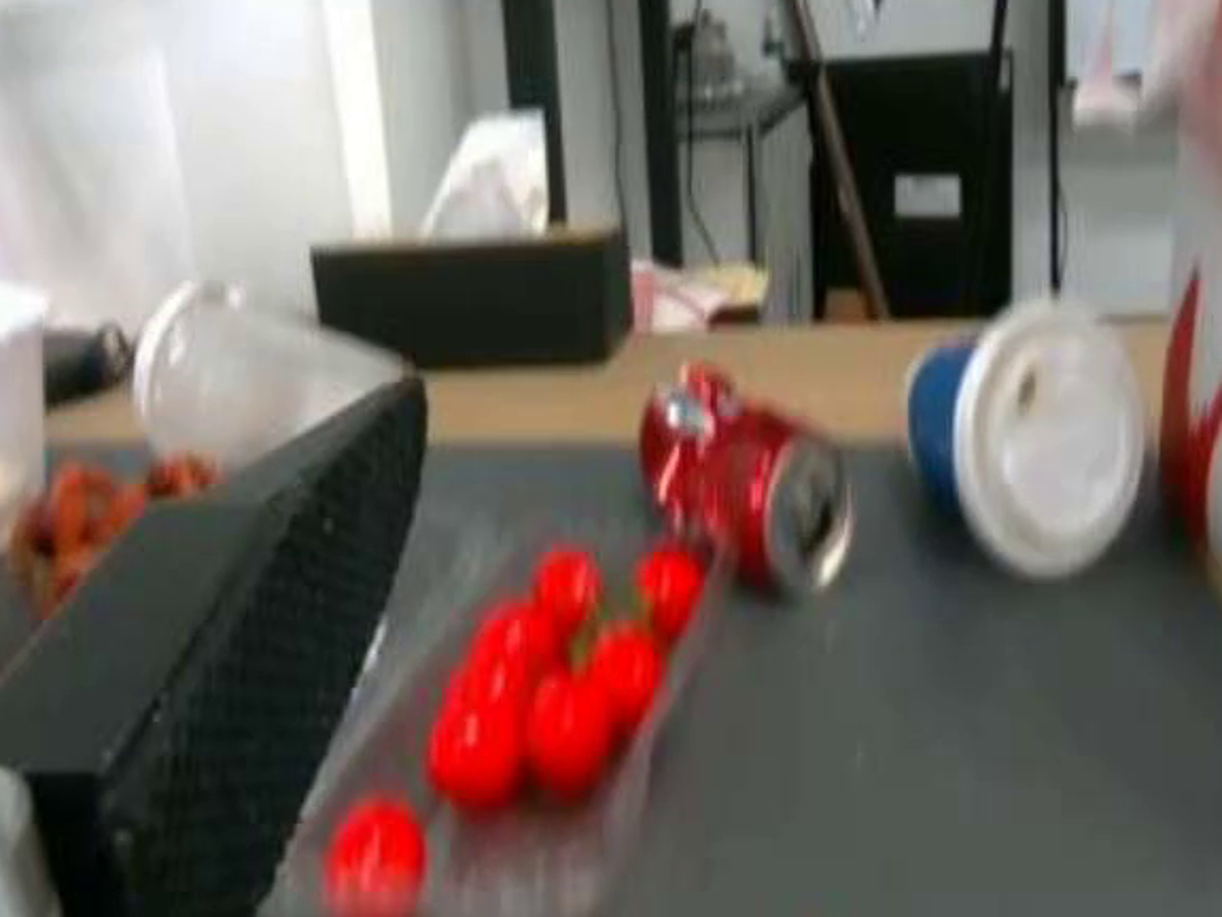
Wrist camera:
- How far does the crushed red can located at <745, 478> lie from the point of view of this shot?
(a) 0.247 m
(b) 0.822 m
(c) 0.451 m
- c
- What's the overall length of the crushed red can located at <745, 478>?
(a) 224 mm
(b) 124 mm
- b
